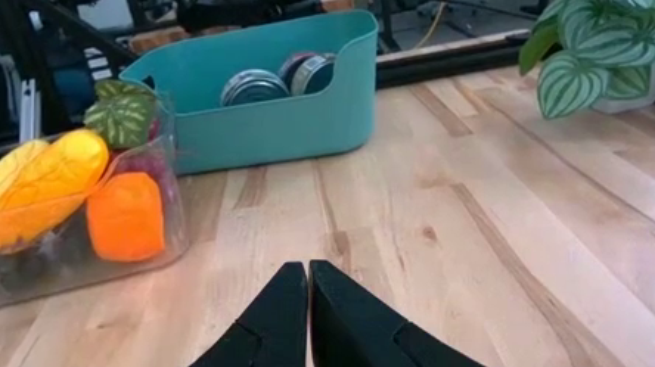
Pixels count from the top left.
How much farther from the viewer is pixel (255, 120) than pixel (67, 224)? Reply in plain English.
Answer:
Pixel (255, 120) sits 15.1 cm further back.
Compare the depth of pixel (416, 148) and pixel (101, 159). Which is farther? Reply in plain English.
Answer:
Pixel (416, 148) is more distant.
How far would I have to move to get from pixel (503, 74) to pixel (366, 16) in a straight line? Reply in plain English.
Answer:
My estimate is 22.4 cm.
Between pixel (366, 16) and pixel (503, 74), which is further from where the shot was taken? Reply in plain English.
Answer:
Pixel (503, 74) is deeper.
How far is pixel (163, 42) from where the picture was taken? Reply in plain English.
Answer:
Looks like 160.9 cm.
